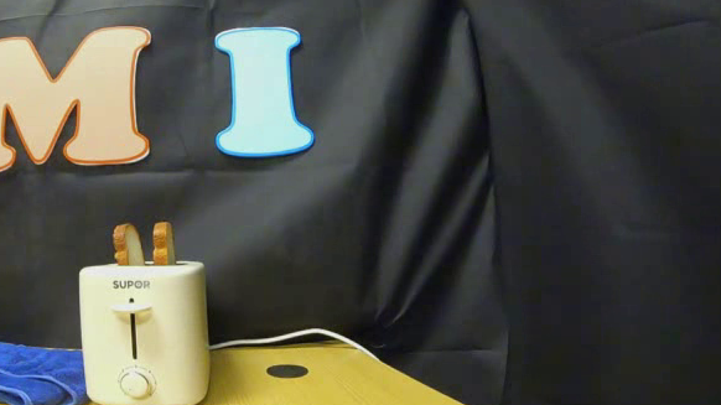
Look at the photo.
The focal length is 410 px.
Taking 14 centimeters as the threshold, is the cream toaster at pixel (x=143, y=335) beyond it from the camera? Yes
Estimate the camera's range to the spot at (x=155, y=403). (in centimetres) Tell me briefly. Roughly 32.0 centimeters.
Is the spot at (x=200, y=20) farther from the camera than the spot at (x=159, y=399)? Yes
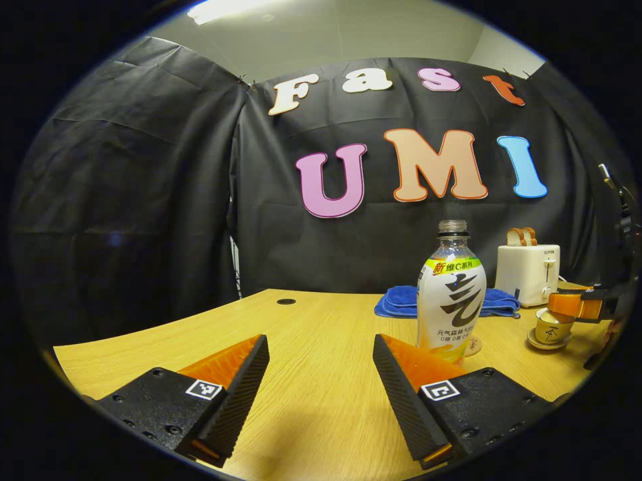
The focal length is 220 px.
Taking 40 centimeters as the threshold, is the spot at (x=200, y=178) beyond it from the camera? Yes
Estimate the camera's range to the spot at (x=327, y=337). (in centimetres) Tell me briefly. Roughly 36.0 centimeters.
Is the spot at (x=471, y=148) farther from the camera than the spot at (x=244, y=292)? No
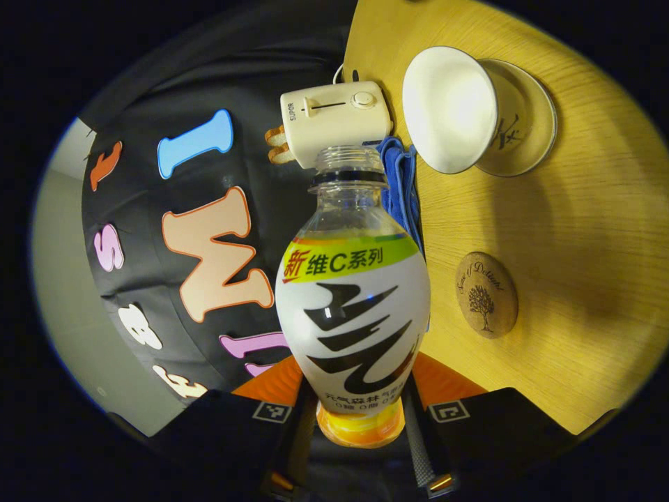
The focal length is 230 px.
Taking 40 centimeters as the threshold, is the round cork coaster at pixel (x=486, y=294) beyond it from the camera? No
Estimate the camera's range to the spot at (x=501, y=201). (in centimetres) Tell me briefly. Roughly 14.9 centimeters.
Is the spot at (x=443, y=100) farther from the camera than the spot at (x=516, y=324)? No
